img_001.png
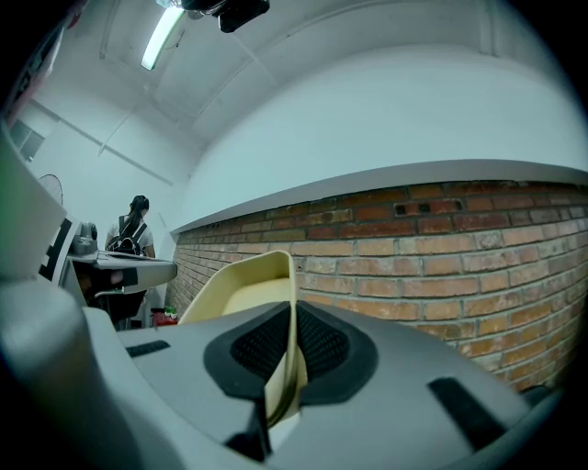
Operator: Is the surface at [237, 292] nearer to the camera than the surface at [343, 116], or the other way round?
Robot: the surface at [237, 292]
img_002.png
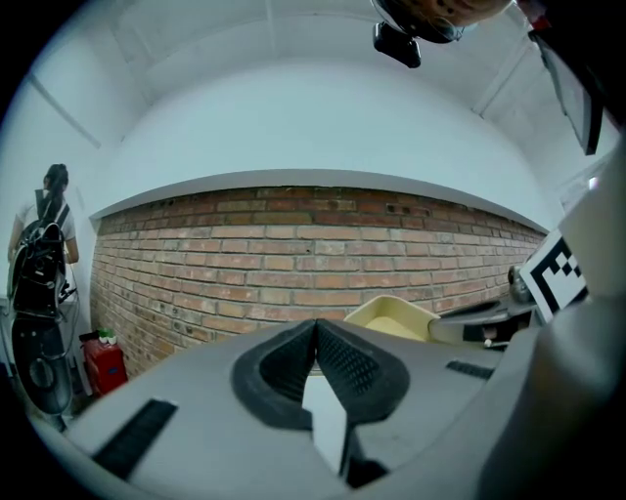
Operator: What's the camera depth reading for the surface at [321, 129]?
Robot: 46.9cm
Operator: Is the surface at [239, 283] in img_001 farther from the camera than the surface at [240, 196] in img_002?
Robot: no
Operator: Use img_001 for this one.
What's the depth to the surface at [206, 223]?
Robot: 93.1cm
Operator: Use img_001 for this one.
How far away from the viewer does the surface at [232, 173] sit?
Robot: 75.6cm
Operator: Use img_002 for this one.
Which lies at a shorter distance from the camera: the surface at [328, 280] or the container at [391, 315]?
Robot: the container at [391, 315]
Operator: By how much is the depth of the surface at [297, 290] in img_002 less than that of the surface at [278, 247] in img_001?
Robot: 7.6cm
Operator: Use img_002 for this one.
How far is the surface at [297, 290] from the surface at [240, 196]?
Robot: 44.7cm
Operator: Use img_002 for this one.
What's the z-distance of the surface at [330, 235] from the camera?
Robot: 52.6cm
